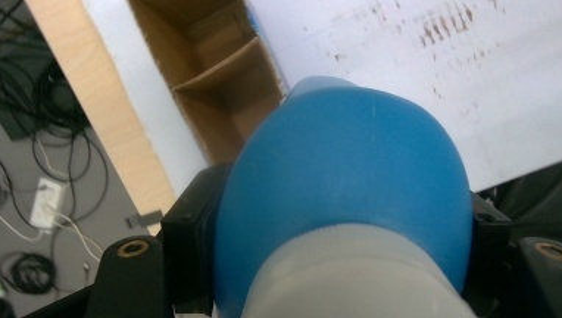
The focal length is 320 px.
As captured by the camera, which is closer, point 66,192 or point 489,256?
point 489,256

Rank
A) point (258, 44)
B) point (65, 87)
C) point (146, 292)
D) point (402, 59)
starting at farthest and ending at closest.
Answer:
point (65, 87), point (402, 59), point (258, 44), point (146, 292)

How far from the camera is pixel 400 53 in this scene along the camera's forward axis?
0.436m

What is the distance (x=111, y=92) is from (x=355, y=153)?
0.521 meters

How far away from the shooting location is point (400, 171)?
70 millimetres

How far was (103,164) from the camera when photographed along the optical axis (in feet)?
4.111

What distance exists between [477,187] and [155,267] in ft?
1.663

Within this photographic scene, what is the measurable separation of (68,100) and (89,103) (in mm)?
862

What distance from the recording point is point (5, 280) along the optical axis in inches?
54.94

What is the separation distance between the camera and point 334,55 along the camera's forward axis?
17.49 inches

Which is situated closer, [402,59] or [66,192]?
[402,59]

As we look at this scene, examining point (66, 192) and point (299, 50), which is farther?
point (66, 192)

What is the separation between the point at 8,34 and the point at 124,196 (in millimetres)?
716

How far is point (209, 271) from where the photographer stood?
7.8 cm

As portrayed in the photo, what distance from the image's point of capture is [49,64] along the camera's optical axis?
1.199 m

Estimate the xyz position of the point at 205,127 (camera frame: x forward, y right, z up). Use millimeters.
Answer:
(345, -81, 34)

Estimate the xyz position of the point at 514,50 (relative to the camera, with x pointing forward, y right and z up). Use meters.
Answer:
(0.422, 0.314, 0.146)

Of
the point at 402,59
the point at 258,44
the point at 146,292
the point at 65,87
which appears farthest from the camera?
the point at 65,87

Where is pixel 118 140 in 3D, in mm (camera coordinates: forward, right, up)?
(515, -259, 29)

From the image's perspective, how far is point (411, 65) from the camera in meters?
0.438

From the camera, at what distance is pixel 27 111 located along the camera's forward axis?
1.235 metres

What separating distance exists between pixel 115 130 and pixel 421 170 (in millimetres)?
532

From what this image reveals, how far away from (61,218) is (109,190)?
25.6 centimetres
